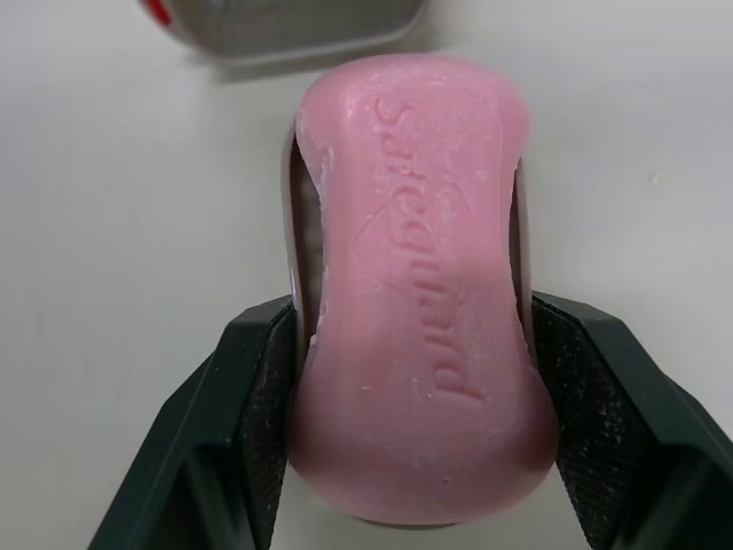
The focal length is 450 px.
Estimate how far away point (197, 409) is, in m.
0.061
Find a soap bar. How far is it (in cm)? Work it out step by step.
Position in the image: (418, 285)
Edges: (423, 55), (423, 524)
Size in pixels = 524 - 55 = 469 px
True size ≈ 8.5 cm
Depth = focal length · true size / size in pixels = 450 · 8.5 / 469 = 8.2 cm
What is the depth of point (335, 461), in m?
0.072
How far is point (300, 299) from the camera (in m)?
0.090
